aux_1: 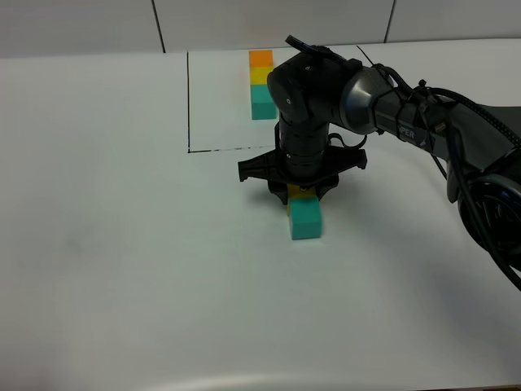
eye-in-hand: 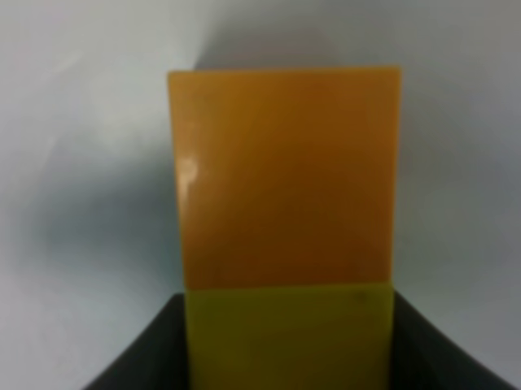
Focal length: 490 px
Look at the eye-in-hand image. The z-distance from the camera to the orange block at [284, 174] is 10 cm.
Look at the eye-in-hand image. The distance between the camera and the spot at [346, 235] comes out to 10 cm.
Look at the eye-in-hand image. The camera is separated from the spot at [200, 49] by 12 cm.
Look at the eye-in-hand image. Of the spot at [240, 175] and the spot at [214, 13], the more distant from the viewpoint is the spot at [214, 13].
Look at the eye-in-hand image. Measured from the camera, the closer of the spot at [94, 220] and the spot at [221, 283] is the spot at [221, 283].
